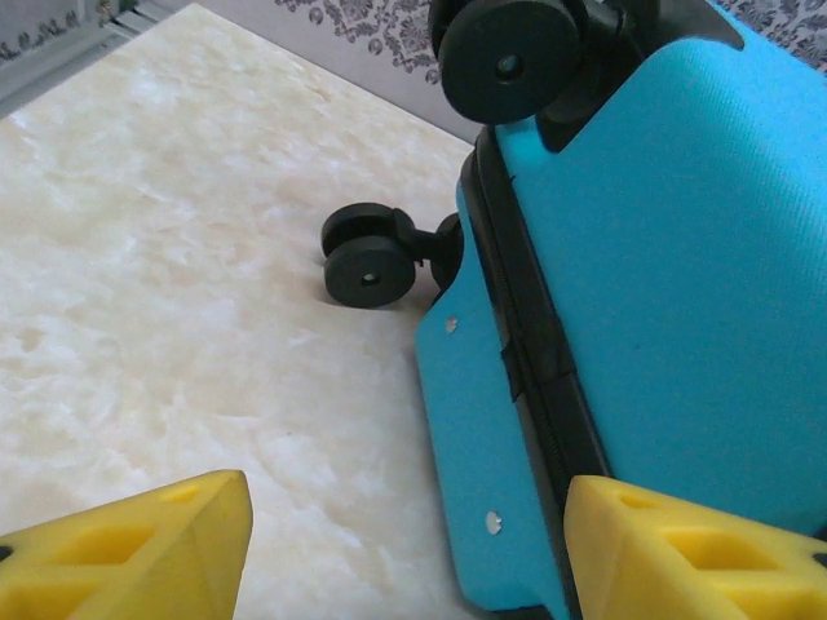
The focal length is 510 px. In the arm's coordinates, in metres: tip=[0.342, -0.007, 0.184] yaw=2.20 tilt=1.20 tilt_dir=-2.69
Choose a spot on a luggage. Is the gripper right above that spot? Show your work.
Luggage: at (672, 258)
Spot straight below the gripper: below the image
Gap right in the image ≈ 0.081 m
Gap up in the image ≈ 0.082 m
Image right, in the arm's axes = (cos(yaw), sin(yaw)) = (cos(2.20), sin(2.20)) = (-0.589, 0.808)
Image up, in the arm's axes = (-sin(yaw), cos(yaw)) = (-0.808, -0.589)
Move = gap right × image right + gap up × image up = 0.081 × (-0.589, 0.808) + 0.082 × (-0.808, -0.589) = (-0.114, 0.017) m
Goal = tip + move = (0.342, -0.007) + (-0.114, 0.017) = (0.228, 0.010) m
Length of the move = √((-0.114)² + 0.017²) = 0.115 m
Lined up (within 0.02 m)? 0.115 ≥ 0.02, so no
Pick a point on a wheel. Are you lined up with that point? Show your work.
Wheel: at (368, 265)
Spot straight below the gripper: below the image
Gap right in the image ≈ 0.026 m
Gap up in the image ≈ 0.184 m
Image right, in the arm's axes = (cos(yaw), sin(yaw)) = (cos(2.20), sin(2.20)) = (-0.589, 0.808)
Image up, in the arm's axes = (-sin(yaw), cos(yaw)) = (-0.808, -0.589)
Move = gap right × image right + gap up × image up = 0.026 × (-0.589, 0.808) + 0.184 × (-0.808, -0.589) = (-0.164, -0.087) m
Goal = tip + move = (0.342, -0.007) + (-0.164, -0.087) = (0.178, -0.094) m
Length of the move = √((-0.164)² + (-0.087)²) = 0.186 m
Lined up (within 0.02 m)? 0.186 ≥ 0.02, so no
